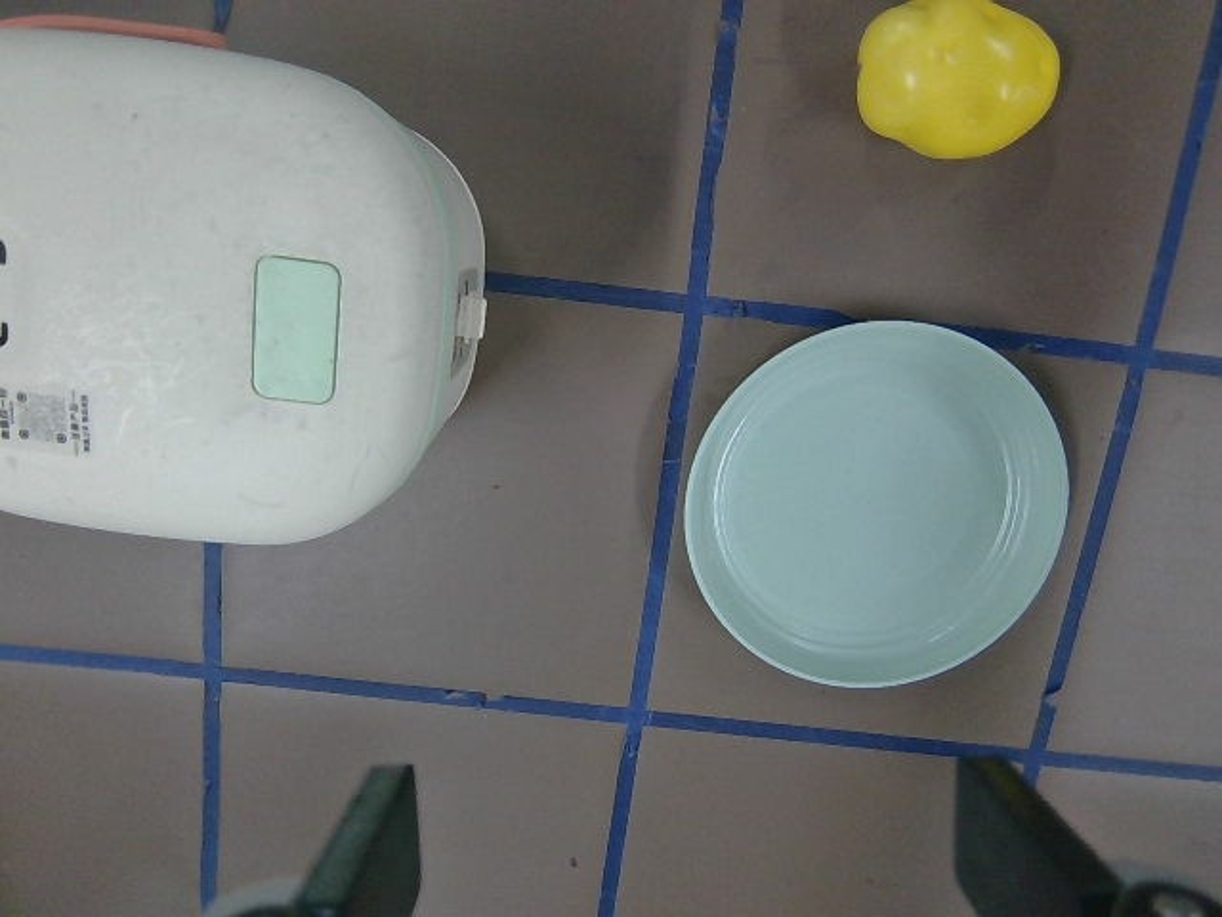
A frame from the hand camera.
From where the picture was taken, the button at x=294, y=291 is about 0.271m away.
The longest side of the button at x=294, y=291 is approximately 0.043m.
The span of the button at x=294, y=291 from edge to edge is 0.025m.
